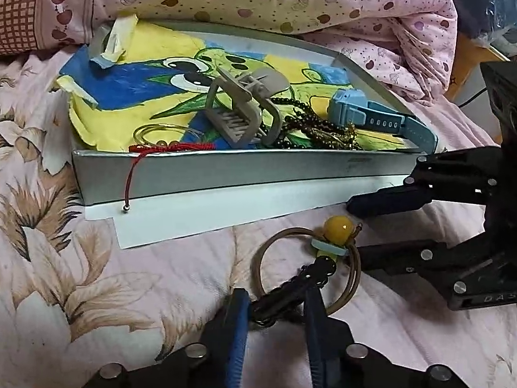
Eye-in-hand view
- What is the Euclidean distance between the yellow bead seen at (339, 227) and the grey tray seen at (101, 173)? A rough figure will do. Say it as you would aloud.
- thirteen centimetres
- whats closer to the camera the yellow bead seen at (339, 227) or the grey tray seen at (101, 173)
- the grey tray
